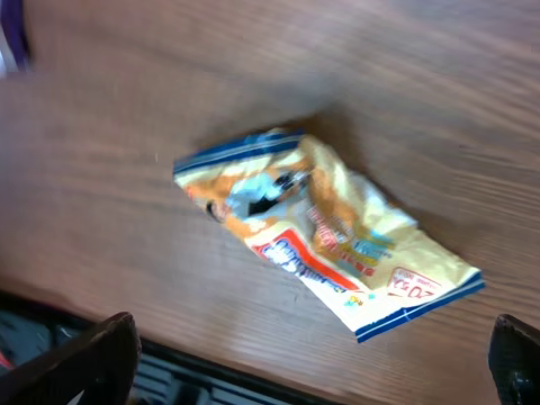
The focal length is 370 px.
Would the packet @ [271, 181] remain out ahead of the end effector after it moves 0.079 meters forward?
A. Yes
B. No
A.
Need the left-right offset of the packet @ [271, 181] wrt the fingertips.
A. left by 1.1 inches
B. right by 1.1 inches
A.
